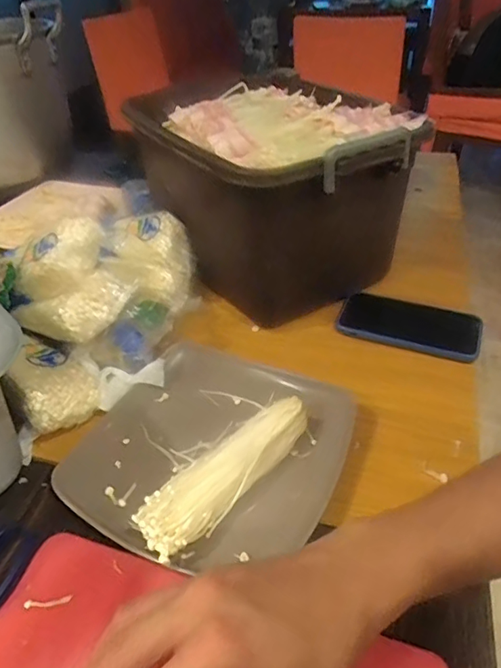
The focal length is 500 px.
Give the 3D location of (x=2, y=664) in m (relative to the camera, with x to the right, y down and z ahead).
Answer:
(-0.146, 0.195, 0.294)

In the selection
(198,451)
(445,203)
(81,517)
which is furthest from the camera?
(445,203)

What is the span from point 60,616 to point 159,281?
318 mm

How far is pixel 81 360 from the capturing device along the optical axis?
18.53 inches

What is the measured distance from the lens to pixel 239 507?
37.3 cm

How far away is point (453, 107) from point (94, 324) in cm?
208.5

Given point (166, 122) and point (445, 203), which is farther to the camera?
point (445, 203)

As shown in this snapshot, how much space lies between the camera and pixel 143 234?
574 mm

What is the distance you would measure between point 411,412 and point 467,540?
7.11 inches

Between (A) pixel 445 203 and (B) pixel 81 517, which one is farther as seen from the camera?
(A) pixel 445 203

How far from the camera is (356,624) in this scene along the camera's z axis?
24.5 centimetres

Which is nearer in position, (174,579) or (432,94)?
(174,579)

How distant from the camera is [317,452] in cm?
41.5

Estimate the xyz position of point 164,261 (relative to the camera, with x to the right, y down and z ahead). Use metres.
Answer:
(-0.097, -0.082, 0.560)

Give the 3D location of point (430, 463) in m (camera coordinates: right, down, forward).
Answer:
(0.147, 0.106, 0.409)

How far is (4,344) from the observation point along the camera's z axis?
1.082 ft

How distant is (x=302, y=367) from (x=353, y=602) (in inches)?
10.95

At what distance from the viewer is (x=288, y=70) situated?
6.723 feet

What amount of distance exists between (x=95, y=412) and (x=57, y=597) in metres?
0.16

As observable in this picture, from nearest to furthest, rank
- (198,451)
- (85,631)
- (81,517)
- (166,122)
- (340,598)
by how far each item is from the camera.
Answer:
(340,598) → (85,631) → (81,517) → (198,451) → (166,122)

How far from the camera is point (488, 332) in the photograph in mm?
1610

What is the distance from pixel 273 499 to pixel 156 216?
1.145ft

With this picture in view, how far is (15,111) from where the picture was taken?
0.74m
